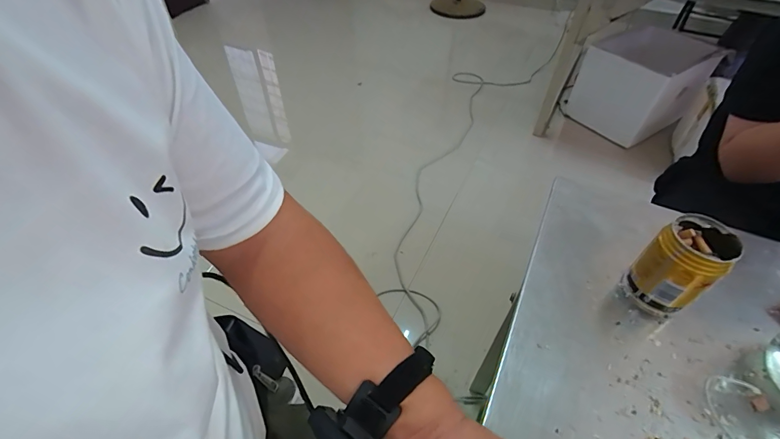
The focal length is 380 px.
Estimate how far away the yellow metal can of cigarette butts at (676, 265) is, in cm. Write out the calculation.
Opposite edges: (721, 223), (639, 306)
Physical size ≈ 11.8 cm
Size in the image = √((721 - 639)² + (306 - 223)²) = 117 px
Distance from the camera = focal length × physical size / size in the image = 380 × 11.8 / 117 = 38.3 cm
